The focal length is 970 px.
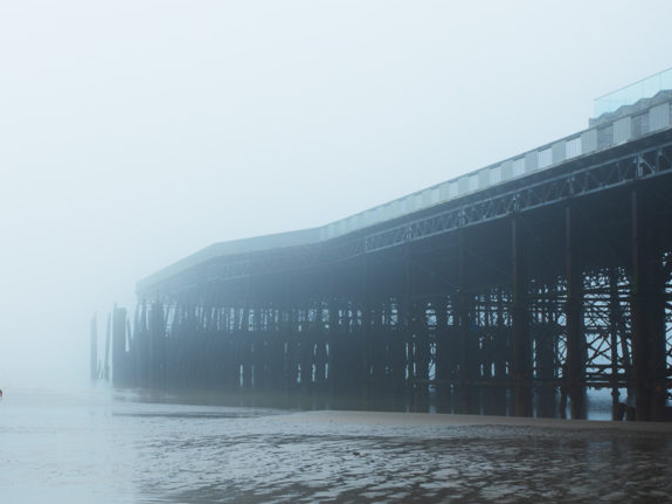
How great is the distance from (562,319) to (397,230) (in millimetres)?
18044

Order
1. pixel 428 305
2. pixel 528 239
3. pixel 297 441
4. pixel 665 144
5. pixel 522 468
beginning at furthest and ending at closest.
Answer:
pixel 428 305
pixel 528 239
pixel 665 144
pixel 297 441
pixel 522 468

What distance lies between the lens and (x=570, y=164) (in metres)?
28.3

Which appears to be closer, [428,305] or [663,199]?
[663,199]

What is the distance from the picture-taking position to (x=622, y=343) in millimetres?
35066

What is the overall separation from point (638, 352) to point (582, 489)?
14775mm

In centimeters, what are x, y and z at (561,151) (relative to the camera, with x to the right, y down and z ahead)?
(644, -287, 2893)

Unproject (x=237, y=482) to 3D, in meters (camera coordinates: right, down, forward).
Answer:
(-1.17, 2.75, 11.39)

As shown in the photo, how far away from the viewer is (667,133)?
24.3 m

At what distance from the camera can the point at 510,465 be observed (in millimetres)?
13369

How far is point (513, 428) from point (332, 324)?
2672cm

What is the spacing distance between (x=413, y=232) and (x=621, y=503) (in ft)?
92.6

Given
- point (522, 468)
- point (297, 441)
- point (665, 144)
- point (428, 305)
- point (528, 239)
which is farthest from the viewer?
point (428, 305)

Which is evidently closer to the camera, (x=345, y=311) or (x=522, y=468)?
(x=522, y=468)

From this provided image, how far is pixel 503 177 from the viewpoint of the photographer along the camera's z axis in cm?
3157

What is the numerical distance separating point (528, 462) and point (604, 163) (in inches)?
583

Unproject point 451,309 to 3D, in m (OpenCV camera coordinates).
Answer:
(5.44, 2.75, 46.71)

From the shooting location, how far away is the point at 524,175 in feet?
99.5

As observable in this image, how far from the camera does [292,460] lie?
47.1ft

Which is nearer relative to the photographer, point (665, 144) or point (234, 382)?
point (665, 144)

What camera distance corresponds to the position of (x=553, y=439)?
18.7 metres

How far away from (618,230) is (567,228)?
6.10m

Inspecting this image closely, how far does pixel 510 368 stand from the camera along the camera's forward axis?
51.6 metres
